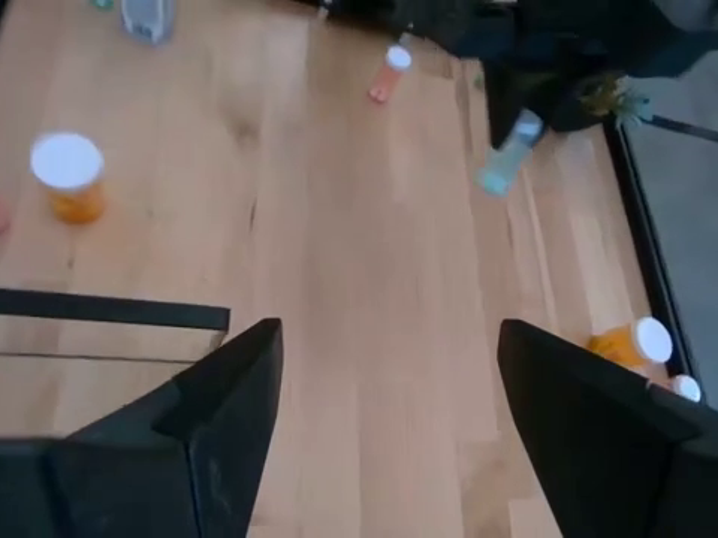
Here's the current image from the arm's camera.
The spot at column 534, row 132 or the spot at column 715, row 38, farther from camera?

spot at column 534, row 132

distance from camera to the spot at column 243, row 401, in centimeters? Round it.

8

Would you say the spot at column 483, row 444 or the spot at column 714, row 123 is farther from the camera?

spot at column 714, row 123

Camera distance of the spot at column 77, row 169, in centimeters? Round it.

33

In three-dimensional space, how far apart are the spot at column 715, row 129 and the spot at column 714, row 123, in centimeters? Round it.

4

